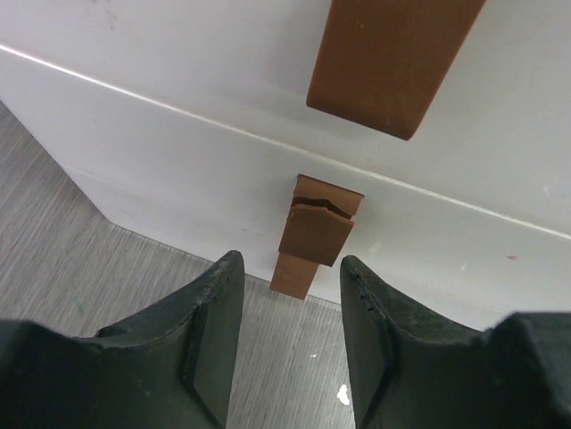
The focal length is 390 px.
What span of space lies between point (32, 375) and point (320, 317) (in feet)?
0.685

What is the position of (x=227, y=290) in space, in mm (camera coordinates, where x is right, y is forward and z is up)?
(-17, 111, -22)

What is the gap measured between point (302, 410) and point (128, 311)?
114mm

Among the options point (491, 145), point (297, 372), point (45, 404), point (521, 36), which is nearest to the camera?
point (45, 404)

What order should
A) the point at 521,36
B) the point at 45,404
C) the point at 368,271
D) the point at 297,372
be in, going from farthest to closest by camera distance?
the point at 297,372 > the point at 368,271 > the point at 521,36 > the point at 45,404

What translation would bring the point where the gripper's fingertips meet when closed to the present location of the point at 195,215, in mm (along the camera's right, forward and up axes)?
(-43, 29, 18)

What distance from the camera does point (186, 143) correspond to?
11.9 cm

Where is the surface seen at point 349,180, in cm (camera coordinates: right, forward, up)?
(1.8, 10.6, 0.9)

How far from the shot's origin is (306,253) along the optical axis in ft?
0.443

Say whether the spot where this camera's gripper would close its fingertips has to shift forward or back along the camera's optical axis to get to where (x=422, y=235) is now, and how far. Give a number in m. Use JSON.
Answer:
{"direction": "back", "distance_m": 0.029}

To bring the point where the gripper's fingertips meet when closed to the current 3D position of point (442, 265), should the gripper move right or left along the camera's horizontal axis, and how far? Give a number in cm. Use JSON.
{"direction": "right", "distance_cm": 5.4}

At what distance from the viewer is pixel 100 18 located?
3.36 inches

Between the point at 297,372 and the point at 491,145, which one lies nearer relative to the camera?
the point at 491,145

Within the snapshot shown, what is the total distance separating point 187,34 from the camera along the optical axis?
3.19 inches

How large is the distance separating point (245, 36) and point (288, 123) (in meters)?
0.024

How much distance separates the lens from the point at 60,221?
244 mm

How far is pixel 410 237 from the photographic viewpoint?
124 mm

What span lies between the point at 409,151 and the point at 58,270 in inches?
8.75

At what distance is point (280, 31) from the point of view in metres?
0.072

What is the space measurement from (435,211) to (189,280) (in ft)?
0.556

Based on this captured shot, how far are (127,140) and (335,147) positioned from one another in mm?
76

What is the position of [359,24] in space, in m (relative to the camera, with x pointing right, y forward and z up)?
(0.011, 0.054, 0.027)

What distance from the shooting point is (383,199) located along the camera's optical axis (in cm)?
10.9

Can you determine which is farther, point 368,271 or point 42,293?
point 42,293

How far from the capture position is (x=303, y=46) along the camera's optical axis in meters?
0.074

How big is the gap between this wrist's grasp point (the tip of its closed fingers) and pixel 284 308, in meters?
0.094

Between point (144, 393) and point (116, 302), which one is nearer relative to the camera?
point (144, 393)
